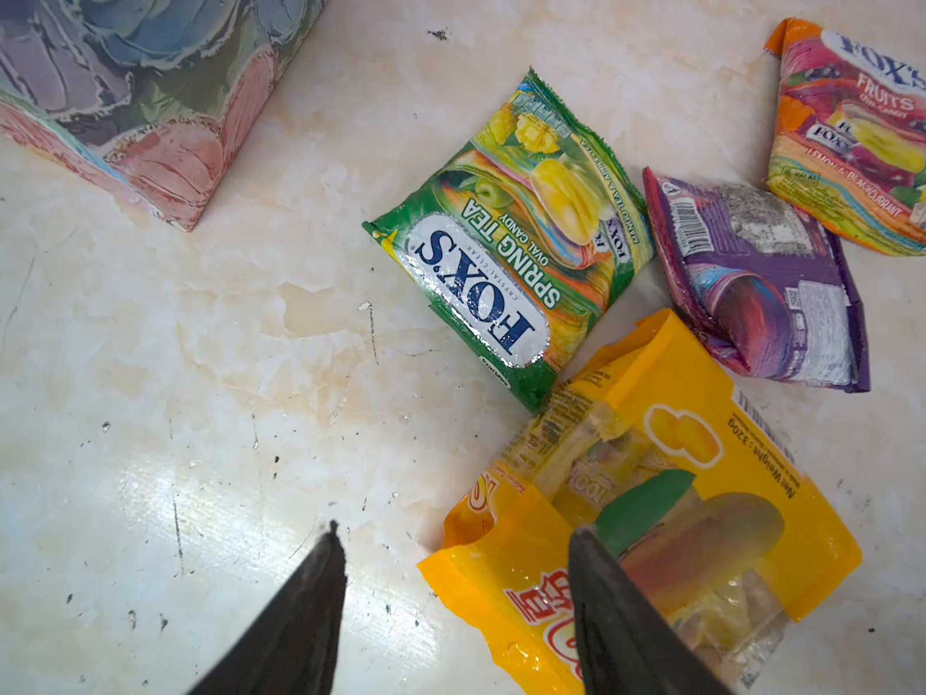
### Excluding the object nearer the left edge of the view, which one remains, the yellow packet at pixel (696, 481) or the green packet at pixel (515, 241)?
The yellow packet.

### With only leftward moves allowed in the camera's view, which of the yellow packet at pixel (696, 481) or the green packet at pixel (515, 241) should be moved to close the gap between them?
The yellow packet.

